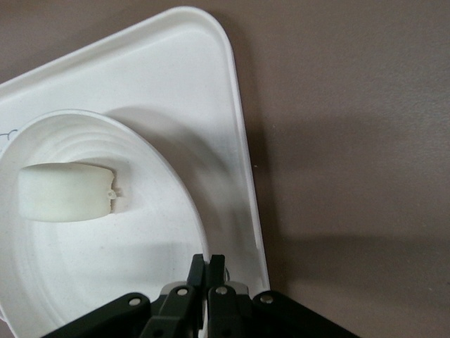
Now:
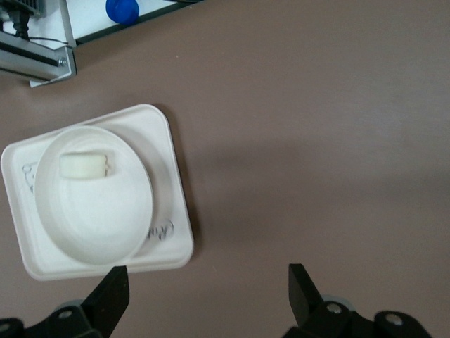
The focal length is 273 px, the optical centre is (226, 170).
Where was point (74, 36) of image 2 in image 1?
out of view
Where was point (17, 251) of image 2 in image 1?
out of view
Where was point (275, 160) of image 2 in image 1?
out of view
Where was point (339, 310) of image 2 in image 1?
on the gripper
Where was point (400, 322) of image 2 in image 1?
on the gripper
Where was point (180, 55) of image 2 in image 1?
out of view
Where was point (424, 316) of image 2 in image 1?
out of view
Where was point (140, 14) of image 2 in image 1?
out of view
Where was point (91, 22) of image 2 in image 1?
out of view
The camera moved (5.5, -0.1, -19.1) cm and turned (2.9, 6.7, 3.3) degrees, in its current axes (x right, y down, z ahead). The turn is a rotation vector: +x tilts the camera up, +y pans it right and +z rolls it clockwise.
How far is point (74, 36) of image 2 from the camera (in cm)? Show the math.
Same point in image 1: out of view, so can't triangulate
Depth ≈ 38.5 cm
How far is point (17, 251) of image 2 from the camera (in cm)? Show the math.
Same point in image 1: out of view, so can't triangulate
Depth ≈ 45.7 cm
